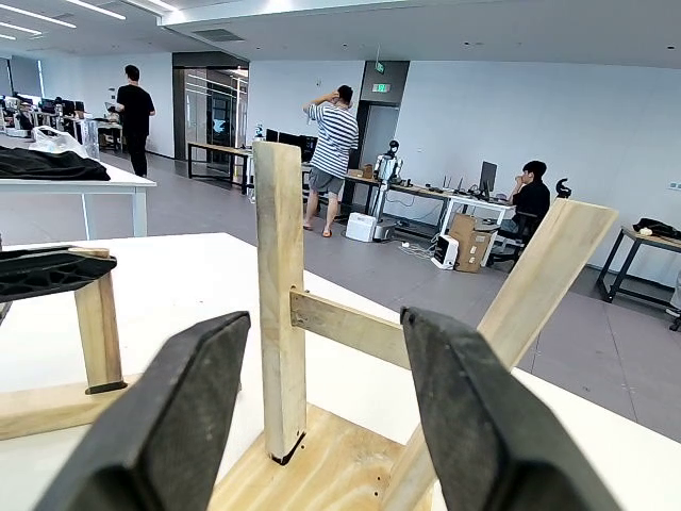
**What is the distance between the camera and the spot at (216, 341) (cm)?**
7.7 cm

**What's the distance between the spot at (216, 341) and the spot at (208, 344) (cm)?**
0.4 cm

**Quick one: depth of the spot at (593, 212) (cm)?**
13.4 cm

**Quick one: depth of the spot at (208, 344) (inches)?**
2.9 in

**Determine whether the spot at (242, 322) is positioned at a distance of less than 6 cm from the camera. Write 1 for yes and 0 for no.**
0

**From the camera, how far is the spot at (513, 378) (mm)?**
64 mm

